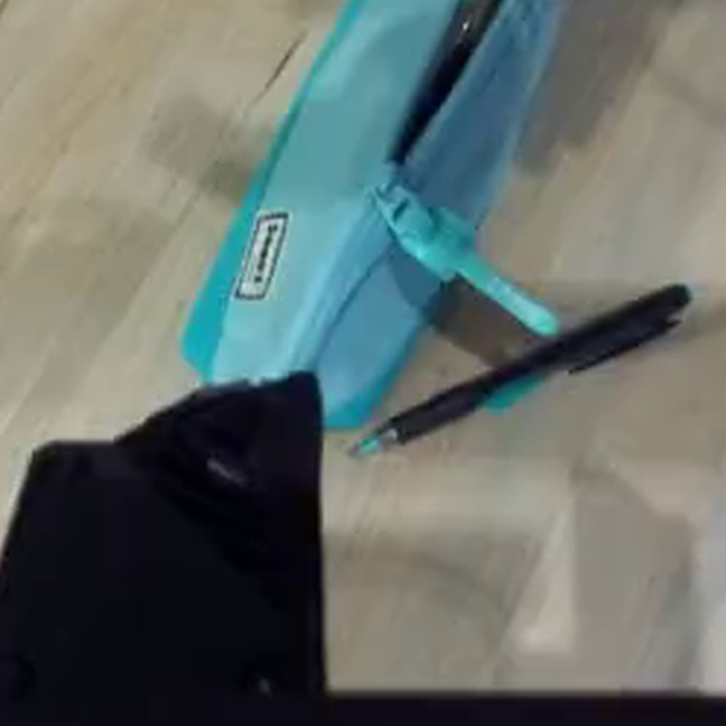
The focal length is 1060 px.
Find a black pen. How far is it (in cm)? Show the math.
Location: (599, 342)
Endpoints: (354, 453), (688, 301)
Span in pixels = sqrt((688 - 354)^2 + (453 - 301)^2) = 367 px
Actual span: about 14.2 cm
Depth = focal length * actual span / span in pixels = 1060 * 14.2 / 367 = 41.0 cm
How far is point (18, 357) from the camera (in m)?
0.408
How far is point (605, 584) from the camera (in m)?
0.388
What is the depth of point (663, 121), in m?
0.442
